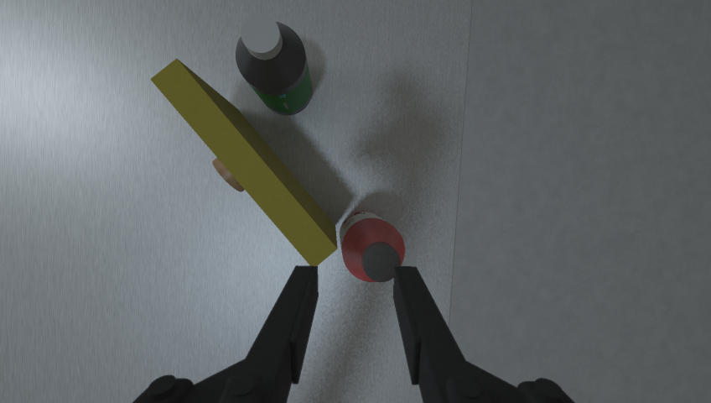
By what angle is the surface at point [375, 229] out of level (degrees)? 61 deg.
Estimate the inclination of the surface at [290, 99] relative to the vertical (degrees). 0 deg.
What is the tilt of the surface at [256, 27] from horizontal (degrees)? 0 deg.
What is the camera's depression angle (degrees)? 85 deg.
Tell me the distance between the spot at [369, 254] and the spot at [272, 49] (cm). 18 cm.
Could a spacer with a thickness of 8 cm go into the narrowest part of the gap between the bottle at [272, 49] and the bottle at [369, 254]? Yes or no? Yes.
